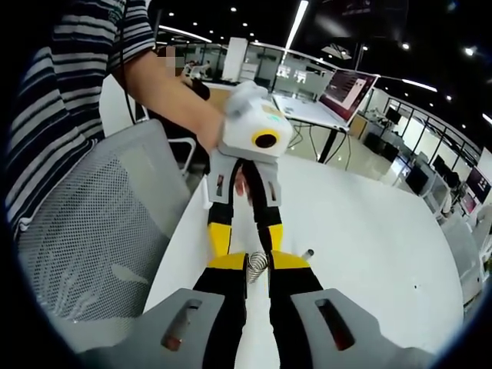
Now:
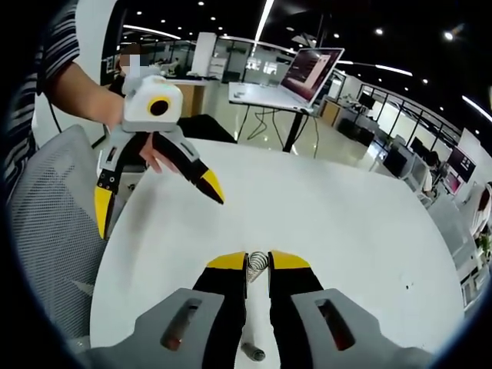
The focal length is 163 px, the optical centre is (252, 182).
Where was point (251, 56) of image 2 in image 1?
[281, 64]
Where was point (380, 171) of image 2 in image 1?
[402, 187]
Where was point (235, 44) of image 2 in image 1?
[266, 51]
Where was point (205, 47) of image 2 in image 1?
[237, 52]
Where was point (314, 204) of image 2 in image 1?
[347, 211]
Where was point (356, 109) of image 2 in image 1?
[382, 123]
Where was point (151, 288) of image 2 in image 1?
hidden
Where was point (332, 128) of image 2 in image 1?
[359, 142]
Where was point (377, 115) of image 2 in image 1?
[402, 131]
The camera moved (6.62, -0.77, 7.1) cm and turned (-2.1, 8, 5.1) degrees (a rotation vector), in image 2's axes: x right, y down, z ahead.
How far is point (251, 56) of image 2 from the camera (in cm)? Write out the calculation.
In image 1: (281, 64)
Lens distortion: too large to triangulate
Depth ≈ 394.2 cm
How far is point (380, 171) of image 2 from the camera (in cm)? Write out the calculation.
In image 1: (402, 187)
Lens distortion: too large to triangulate
Depth ≈ 290.2 cm
